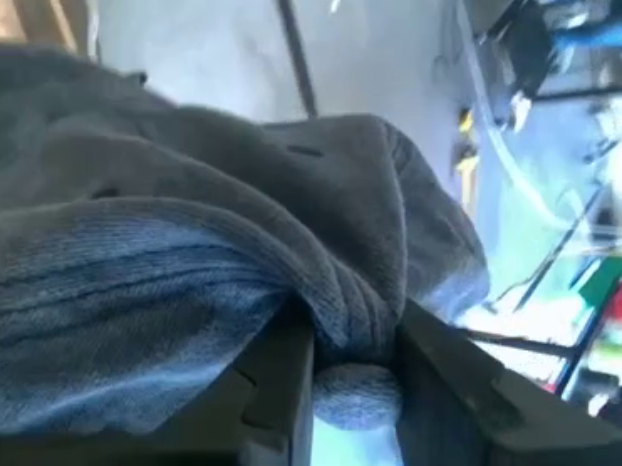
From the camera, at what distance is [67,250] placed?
0.086m

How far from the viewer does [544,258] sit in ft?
11.587

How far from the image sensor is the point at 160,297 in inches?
3.57

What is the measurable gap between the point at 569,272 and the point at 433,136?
1.942m

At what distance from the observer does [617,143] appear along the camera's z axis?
410.4cm

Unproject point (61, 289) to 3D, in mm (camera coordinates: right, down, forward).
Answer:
(-41, 9, 88)

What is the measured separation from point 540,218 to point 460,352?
3649 millimetres

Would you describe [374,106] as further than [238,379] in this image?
Yes

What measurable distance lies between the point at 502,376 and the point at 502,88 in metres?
3.084

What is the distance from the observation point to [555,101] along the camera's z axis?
2898 millimetres

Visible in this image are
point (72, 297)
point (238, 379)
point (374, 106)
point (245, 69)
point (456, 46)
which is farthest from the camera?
point (456, 46)

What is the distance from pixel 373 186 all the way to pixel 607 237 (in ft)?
15.323

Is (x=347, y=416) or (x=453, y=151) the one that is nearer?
(x=347, y=416)

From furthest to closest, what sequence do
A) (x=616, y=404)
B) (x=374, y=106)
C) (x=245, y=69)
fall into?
(x=374, y=106) > (x=616, y=404) > (x=245, y=69)

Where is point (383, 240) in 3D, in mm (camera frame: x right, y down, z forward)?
(13, 1, 96)

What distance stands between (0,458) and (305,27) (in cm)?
196.8

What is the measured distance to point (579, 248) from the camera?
3.954m

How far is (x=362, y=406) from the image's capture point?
8.9 centimetres

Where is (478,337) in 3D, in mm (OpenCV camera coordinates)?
(798, 501, 2630)

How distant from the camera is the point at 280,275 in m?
0.086

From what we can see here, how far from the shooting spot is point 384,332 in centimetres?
9.2

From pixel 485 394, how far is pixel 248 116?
1.689 meters

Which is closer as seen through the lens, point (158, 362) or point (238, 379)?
point (238, 379)
